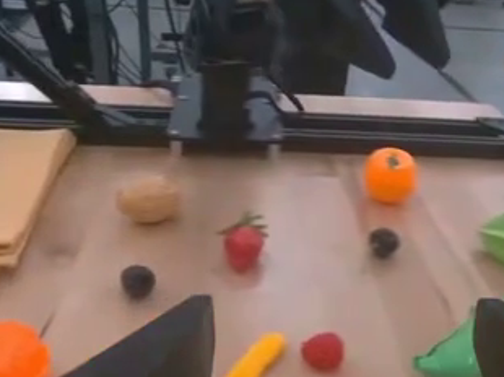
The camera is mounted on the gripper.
Input: Would the strawberry at (246, 236) go between two walls 0.6 inches apart? Yes or no?
Output: no
